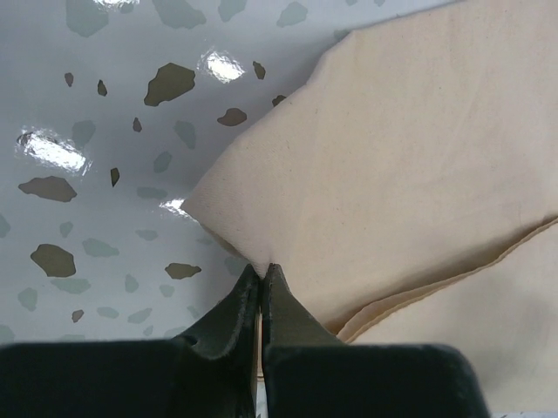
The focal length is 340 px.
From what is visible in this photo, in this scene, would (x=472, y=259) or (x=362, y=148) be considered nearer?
(x=362, y=148)

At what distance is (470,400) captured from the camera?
0.101 feet

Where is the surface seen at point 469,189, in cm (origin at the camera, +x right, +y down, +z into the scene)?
(13.4, -1.6, 24.4)

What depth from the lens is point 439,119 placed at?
20.7 centimetres

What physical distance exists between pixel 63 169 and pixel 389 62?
167mm

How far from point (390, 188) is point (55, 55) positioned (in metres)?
0.18

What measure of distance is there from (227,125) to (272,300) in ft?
0.32

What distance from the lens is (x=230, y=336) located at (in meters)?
0.07

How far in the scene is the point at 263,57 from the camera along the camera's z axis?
0.514 ft

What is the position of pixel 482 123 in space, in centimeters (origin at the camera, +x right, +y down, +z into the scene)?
(12.9, -5.8, 22.0)

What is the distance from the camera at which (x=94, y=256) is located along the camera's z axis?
0.17m

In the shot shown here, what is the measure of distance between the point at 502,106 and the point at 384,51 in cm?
10.2

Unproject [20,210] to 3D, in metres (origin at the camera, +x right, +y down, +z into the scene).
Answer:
(-0.116, -0.001, 0.147)

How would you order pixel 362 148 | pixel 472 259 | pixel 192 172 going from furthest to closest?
pixel 472 259 → pixel 362 148 → pixel 192 172

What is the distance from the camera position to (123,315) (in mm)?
189

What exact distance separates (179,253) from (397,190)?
13.8 centimetres

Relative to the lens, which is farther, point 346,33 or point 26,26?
point 346,33

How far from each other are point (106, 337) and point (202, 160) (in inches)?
4.59

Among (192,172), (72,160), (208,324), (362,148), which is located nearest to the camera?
(208,324)

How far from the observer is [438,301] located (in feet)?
0.84

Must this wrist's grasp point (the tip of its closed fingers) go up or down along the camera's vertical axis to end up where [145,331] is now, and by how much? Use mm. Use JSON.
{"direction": "down", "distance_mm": 46}

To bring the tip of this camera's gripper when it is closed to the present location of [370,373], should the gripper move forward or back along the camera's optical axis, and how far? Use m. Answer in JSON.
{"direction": "back", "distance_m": 0.116}

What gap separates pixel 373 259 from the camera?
0.777 feet

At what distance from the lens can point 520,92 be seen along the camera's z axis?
220mm

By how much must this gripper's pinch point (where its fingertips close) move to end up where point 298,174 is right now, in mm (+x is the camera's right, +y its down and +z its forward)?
(16, -44, 32)

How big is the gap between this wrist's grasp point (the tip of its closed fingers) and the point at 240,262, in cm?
5.7

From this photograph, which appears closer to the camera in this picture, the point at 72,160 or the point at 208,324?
the point at 208,324
